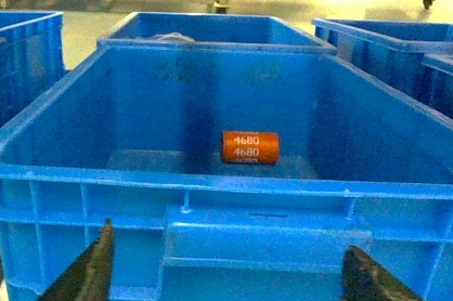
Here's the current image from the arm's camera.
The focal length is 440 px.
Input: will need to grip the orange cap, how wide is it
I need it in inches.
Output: 1.8in
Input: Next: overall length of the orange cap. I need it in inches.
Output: 3.2in
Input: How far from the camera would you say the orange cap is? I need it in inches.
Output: 23.4in
